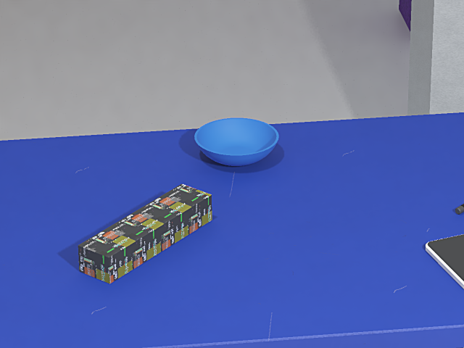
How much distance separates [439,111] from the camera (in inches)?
147.07

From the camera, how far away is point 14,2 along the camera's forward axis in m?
5.11

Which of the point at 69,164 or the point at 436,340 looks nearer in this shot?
the point at 436,340

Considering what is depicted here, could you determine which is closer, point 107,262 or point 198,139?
point 107,262

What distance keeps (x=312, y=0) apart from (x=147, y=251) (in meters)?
2.88

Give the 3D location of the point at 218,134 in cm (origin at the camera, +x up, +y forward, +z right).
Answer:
(5.1, 255.2, -1.7)

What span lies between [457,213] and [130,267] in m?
0.41

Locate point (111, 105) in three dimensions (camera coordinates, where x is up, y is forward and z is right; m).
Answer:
(0.157, 4.566, -0.277)

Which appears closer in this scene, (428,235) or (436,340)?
(436,340)

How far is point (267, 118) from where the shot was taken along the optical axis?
14.761 ft

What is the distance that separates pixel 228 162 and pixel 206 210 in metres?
0.13

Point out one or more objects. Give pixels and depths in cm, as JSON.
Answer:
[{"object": "bowl", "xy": [236, 141], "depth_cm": 255.3}]

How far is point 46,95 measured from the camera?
461.7 cm

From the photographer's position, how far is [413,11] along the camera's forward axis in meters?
3.82

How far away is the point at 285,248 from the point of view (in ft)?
7.61

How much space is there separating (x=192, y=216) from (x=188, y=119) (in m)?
2.16

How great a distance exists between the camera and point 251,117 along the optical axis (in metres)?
4.51

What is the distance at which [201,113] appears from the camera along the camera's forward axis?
4.53 m
